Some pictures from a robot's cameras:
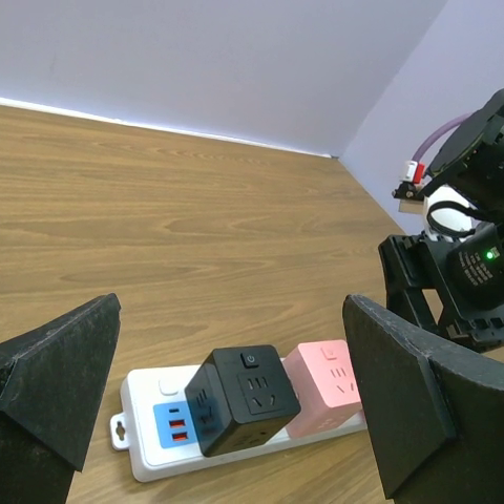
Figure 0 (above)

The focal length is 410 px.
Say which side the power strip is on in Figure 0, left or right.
left
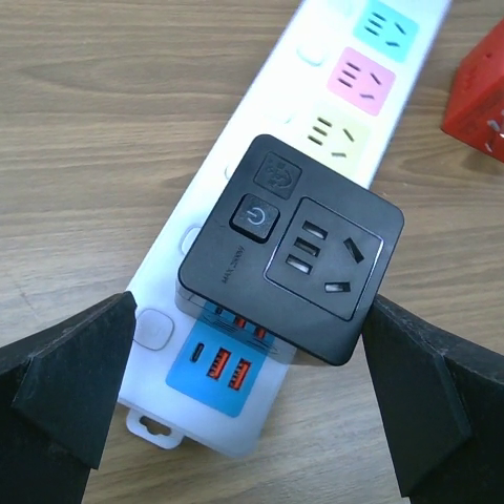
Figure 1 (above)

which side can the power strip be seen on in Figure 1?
right
